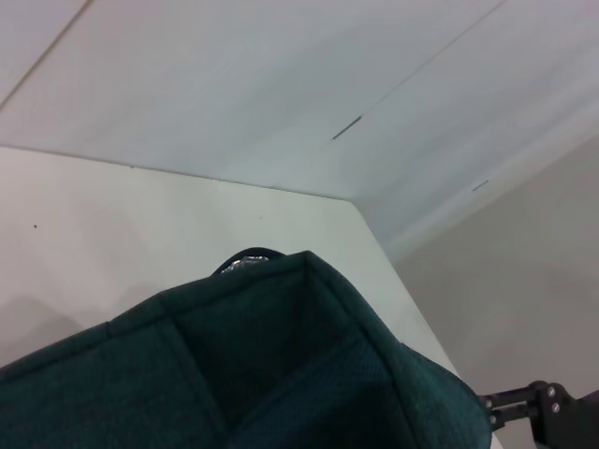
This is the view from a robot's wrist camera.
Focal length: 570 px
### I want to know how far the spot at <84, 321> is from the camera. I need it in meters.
0.368 meters

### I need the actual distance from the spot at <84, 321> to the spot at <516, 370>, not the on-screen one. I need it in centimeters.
128.9 centimeters

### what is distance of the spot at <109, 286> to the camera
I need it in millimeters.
402 millimeters

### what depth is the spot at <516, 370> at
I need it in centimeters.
142.0 centimeters

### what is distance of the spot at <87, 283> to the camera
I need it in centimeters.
38.8 centimeters

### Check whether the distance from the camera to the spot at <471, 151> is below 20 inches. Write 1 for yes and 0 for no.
0

